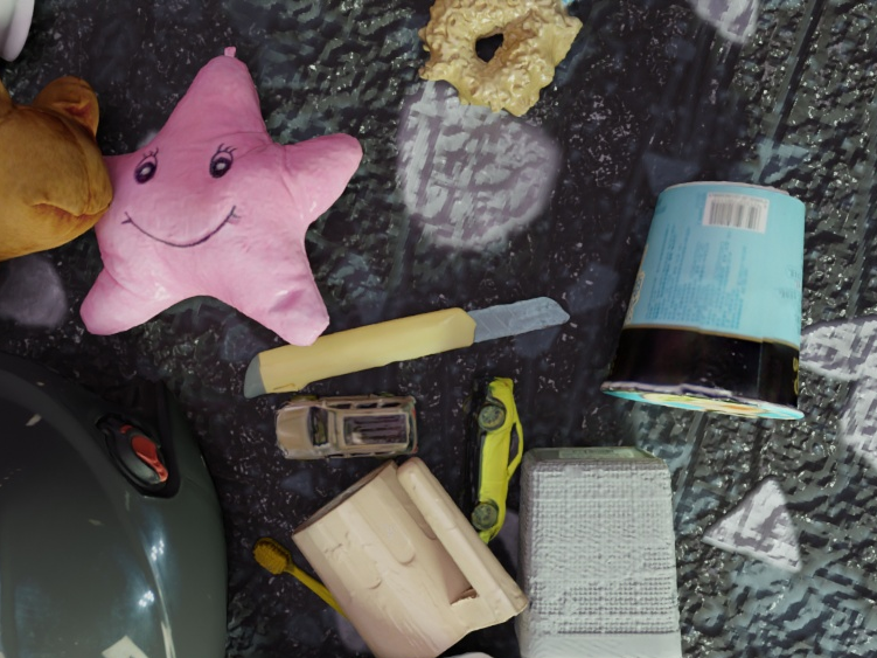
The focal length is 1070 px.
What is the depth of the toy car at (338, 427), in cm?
66.5
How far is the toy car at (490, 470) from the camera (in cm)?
65.2
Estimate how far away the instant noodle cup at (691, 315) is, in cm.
60.6
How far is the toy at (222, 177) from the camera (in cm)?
63.4
